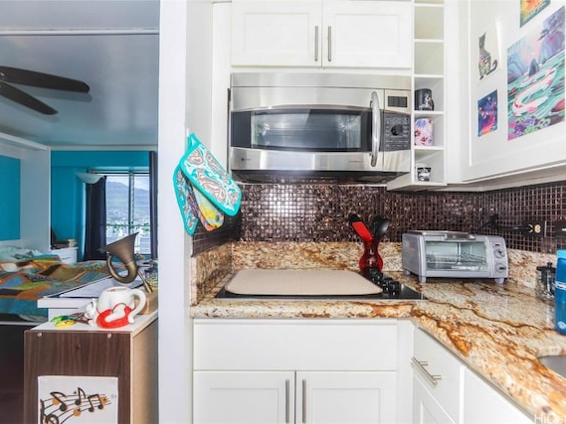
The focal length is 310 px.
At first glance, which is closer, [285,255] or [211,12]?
[211,12]

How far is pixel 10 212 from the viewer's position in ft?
14.3

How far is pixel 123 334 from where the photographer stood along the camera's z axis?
1.00m

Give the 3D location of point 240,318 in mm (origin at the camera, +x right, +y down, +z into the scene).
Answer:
(-141, 356, 1049)

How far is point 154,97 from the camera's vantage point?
3.14 m

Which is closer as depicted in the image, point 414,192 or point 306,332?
point 306,332

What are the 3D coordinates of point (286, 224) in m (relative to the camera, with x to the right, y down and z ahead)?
(0.02, 0.07, 1.65)

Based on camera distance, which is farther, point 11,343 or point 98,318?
point 11,343

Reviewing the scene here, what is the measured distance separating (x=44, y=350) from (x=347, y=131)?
1.30 meters

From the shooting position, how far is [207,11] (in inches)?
50.2

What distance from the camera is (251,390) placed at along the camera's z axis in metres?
1.05

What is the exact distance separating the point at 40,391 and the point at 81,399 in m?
0.12

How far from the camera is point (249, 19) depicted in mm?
1302

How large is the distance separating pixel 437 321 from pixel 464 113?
0.89m

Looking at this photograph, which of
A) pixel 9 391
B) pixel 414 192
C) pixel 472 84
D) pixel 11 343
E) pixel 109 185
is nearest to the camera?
pixel 472 84

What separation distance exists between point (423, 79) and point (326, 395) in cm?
135

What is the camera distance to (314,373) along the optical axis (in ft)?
3.43

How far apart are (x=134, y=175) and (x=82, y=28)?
3.71 m

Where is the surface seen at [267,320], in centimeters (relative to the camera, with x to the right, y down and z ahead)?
(-5, 37, 105)

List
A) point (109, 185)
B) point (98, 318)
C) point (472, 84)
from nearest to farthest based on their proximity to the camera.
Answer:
point (98, 318) → point (472, 84) → point (109, 185)

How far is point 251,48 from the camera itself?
130 cm

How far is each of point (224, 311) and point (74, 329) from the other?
1.55ft

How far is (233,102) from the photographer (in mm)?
1264
